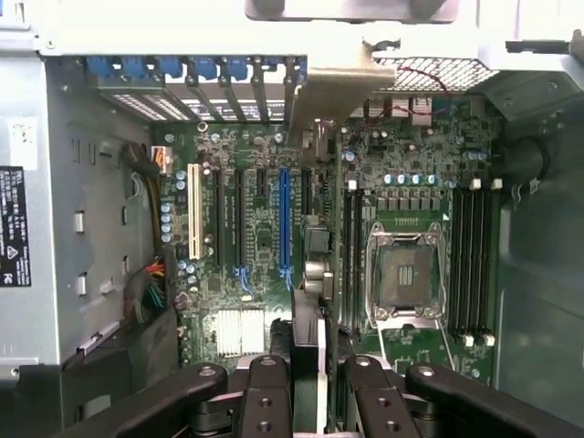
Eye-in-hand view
Measured from the camera, the motherboard near (260, 242) is 13 inches away.
Comparing point (28, 78) and point (161, 119), the more distant object is point (161, 119).
Point (549, 398) and point (273, 204) sit about 11 inches from each other.
The estimated depth of point (273, 204) from the camera is 13 inches.
Relative to the camera, point (549, 398) sits at a depth of 11 inches.
In camera coordinates, point (235, 224) has a depth of 13 inches.
The Euclidean distance from the motherboard near (260, 242) to point (28, 78) measures 8 inches.
The Euclidean distance from point (359, 289) to point (224, 301) measures 5 inches.
